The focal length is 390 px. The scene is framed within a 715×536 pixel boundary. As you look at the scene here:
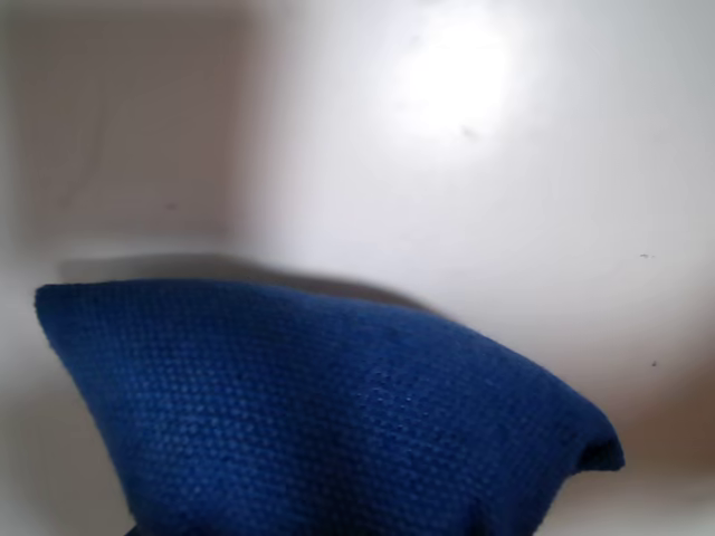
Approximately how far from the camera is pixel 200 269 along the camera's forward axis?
11.2 cm

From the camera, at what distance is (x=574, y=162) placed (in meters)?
0.104

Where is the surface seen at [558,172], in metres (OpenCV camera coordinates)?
(0.055, -0.027, 0.105)

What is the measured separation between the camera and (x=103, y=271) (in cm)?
11.1

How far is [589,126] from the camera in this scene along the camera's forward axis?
10.2cm

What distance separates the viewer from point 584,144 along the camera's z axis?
103 millimetres

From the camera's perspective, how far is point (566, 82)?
0.098 meters

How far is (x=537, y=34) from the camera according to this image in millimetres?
95

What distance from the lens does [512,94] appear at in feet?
0.324

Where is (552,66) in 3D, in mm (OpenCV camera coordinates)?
(49, -52, 97)

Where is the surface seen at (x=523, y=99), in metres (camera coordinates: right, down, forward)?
(0.043, -0.044, 0.099)

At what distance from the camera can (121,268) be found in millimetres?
111
